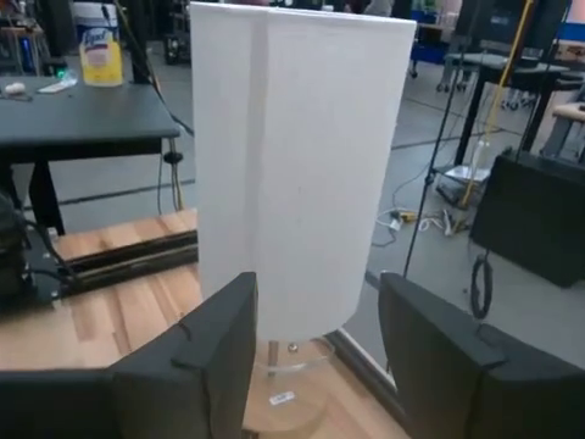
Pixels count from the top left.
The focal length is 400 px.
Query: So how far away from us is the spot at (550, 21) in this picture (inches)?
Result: 92.6
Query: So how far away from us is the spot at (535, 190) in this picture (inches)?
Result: 86.1
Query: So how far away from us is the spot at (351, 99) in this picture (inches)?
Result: 9.4
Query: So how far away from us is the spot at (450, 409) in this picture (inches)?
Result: 2.8
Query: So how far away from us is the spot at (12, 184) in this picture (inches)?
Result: 31.0
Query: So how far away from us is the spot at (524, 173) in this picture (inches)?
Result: 86.6
